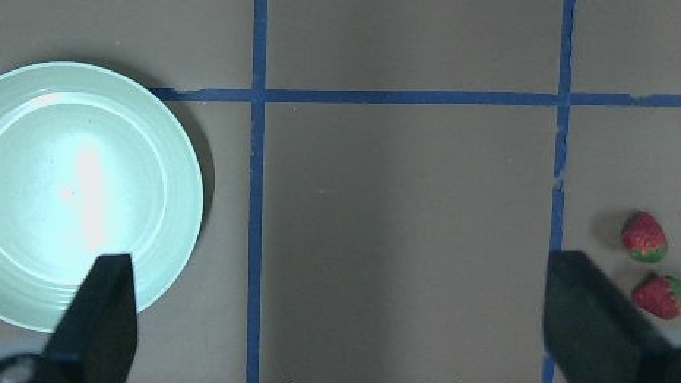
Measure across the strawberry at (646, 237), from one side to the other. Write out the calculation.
Actual span ≈ 3.1 cm
Edges: (630, 254), (659, 225)
Span in pixels = sqrt((659 - 630)^2 + (254 - 225)^2) = 41 px
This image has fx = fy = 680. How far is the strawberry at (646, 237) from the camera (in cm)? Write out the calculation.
Depth = focal length * actual span / span in pixels = 680 * 3.1 / 41 = 51.4 cm
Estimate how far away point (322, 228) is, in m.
0.525
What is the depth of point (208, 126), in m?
0.513
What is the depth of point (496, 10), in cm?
52.0
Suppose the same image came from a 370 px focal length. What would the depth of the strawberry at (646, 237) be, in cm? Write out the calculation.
Depth = focal length * actual span / span in pixels = 370 * 3.1 / 41 = 28.0 cm
